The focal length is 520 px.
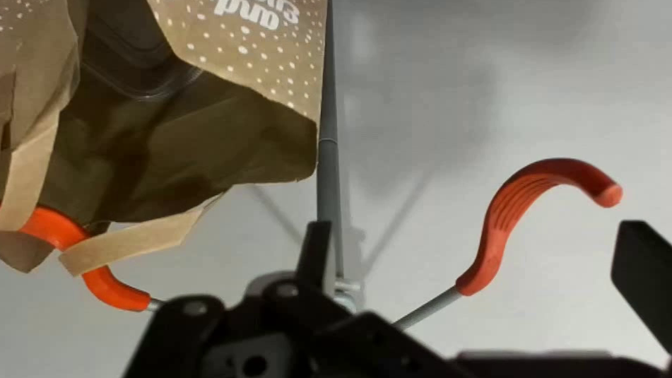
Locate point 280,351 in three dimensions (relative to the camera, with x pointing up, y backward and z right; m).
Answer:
(-0.036, -0.116, -0.012)

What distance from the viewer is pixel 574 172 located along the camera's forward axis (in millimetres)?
253

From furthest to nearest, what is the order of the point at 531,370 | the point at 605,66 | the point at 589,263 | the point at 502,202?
the point at 605,66 → the point at 589,263 → the point at 502,202 → the point at 531,370

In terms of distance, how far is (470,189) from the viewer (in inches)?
30.14

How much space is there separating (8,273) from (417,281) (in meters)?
0.599

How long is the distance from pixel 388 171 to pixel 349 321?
0.722m

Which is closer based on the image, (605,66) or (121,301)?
(121,301)

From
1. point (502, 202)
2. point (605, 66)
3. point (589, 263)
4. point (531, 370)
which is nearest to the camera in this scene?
point (531, 370)

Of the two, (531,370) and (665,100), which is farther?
(665,100)

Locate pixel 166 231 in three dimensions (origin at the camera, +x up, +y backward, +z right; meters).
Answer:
(-0.028, -0.347, -0.109)

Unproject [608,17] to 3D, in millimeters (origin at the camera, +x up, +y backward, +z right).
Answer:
(334, -970, 530)

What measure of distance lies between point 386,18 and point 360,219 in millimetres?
507

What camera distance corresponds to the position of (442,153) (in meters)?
0.818

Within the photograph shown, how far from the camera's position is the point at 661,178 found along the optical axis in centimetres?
72.5

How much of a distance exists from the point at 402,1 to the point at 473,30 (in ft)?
0.599

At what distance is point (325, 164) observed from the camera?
0.649m

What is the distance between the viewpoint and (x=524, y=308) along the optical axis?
644mm

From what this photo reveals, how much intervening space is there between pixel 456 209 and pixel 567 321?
0.215m

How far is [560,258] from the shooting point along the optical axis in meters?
0.673

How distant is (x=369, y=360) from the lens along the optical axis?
0.086 meters

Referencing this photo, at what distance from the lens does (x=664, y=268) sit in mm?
125

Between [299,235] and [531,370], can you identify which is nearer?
[531,370]

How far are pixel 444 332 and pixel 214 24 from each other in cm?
48.1
